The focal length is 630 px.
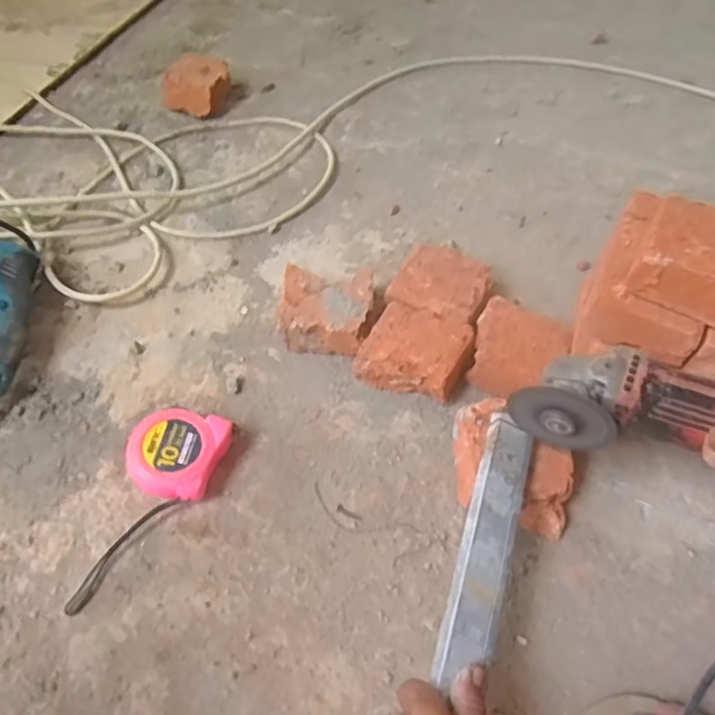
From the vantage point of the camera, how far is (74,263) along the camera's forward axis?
2.552 feet

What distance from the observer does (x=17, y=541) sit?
1.844 feet

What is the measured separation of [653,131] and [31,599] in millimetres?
1088

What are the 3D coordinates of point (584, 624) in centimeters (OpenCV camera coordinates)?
(20.1, 23.7, 55.5)

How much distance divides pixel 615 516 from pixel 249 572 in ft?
1.174

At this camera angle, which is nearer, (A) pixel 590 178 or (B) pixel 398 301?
(B) pixel 398 301

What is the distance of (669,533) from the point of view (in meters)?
0.612

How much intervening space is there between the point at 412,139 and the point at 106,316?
1.683 ft

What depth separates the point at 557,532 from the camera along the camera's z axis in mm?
589

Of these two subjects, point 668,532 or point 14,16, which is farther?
point 14,16

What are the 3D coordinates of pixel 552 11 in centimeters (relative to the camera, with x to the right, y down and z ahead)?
(38.7, -68.8, 126.5)

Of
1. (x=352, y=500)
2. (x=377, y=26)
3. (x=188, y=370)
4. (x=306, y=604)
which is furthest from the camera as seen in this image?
(x=377, y=26)

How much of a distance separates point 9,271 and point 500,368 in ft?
1.801

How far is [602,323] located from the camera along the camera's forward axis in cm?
60.4

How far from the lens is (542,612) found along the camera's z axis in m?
0.558

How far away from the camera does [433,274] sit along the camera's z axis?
2.399ft

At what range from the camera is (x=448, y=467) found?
634mm

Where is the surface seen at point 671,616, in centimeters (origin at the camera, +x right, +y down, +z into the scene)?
(28.1, 23.2, 56.2)

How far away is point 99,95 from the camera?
964 millimetres

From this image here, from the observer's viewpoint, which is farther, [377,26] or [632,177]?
[377,26]

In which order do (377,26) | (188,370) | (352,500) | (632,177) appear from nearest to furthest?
(352,500) < (188,370) < (632,177) < (377,26)

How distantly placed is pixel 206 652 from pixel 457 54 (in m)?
1.057

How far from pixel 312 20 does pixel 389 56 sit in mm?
194
